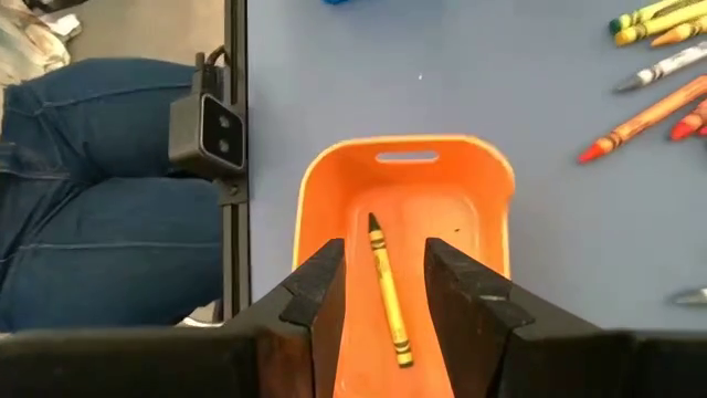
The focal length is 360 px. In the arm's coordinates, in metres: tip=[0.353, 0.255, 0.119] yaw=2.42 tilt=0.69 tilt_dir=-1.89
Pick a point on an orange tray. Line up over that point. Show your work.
Orange tray: at (435, 195)
Spot straight below the gripper: (432, 277)
Error right in the picture ≈ 0.005 m
Error up in the picture ≈ 0.050 m
Picture right, in the arm's axes = (cos(yaw), sin(yaw)) = (cos(2.42), sin(2.42)) = (-0.751, 0.661)
Picture up, in the arm's axes = (-sin(yaw), cos(yaw)) = (-0.661, -0.751)
Move = error right × picture right + error up × picture up = 0.005 × (-0.751, 0.661) + 0.050 × (-0.661, -0.751) = (-0.037, -0.034) m
Goal = tip + move = (0.353, 0.255) + (-0.037, -0.034) = (0.316, 0.221) m
Length of the move = √((-0.037)² + (-0.034)²) = 0.050 m
Lined up before moving (within 0.02 m)? 0.050 ≥ 0.02, so no
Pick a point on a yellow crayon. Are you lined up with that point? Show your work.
Yellow crayon: at (403, 352)
Spot straight below the gripper: (432, 277)
Error right in the picture ≈ -0.017 m
Error up in the picture ≈ -0.041 m
Picture right, in the arm's axes = (cos(yaw), sin(yaw)) = (cos(2.42), sin(2.42)) = (-0.751, 0.661)
Picture up, in the arm's axes = (-sin(yaw), cos(yaw)) = (-0.661, -0.751)
Move = error right × picture right + error up × picture up = -0.017 × (-0.751, 0.661) + (-0.041) × (-0.661, -0.751) = (0.040, 0.020) m
Goal = tip + move = (0.353, 0.255) + (0.040, 0.020) = (0.393, 0.275) m
Length of the move = √(0.040² + 0.020²) = 0.045 m
Lined up (within 0.02 m)? 0.045 ≥ 0.02, so no
